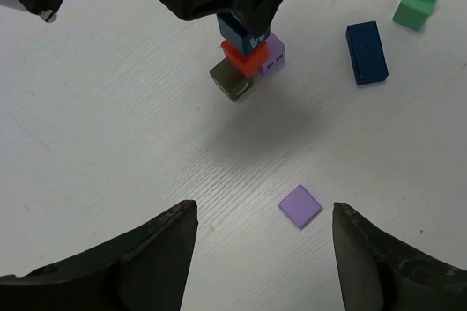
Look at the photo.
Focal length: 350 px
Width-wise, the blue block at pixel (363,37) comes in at 32 mm.
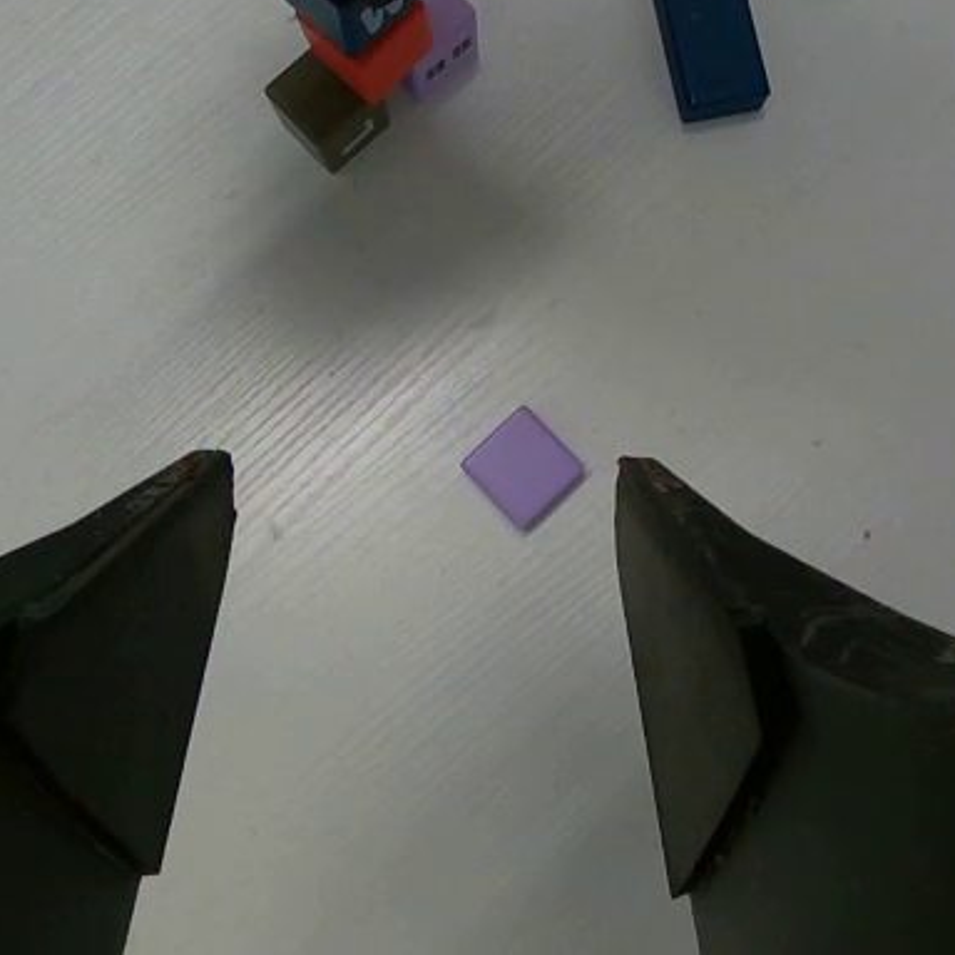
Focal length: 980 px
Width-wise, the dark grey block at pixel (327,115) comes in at 23 mm.
